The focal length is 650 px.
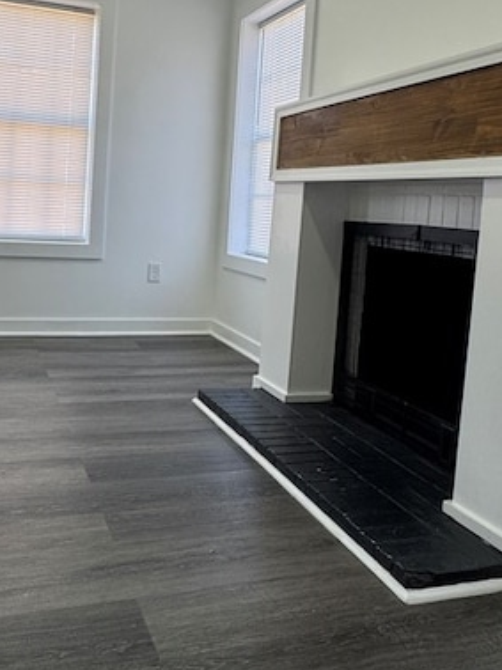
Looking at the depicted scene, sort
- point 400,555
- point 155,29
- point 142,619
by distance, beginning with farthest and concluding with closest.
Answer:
point 155,29 > point 400,555 > point 142,619

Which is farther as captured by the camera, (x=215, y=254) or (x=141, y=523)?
(x=215, y=254)

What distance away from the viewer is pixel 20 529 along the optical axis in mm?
1911

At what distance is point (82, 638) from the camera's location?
1.52 m

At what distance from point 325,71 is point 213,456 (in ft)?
6.70

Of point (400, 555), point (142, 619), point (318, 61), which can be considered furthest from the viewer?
point (318, 61)

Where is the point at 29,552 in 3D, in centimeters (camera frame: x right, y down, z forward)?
(-61, 57, 181)

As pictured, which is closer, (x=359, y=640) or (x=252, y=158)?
(x=359, y=640)

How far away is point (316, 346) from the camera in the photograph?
10.4ft

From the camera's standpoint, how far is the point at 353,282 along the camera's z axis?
3.13 m

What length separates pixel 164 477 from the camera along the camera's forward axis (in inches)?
92.0

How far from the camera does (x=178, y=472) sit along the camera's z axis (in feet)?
7.86

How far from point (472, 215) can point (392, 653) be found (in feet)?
4.88

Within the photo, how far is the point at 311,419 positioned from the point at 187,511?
0.92 meters

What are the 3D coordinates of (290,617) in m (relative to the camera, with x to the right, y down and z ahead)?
(0.07, 0.64, 1.70)

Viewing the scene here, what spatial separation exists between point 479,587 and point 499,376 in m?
0.55

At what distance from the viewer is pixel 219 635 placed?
1.59 metres

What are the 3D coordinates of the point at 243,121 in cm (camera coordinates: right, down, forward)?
(-6, -147, 428)

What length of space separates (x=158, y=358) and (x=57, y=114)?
1.74m

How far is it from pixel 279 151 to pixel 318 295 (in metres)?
0.74

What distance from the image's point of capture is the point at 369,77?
2.99m

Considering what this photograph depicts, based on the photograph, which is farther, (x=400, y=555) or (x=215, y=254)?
(x=215, y=254)

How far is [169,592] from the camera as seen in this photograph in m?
1.72
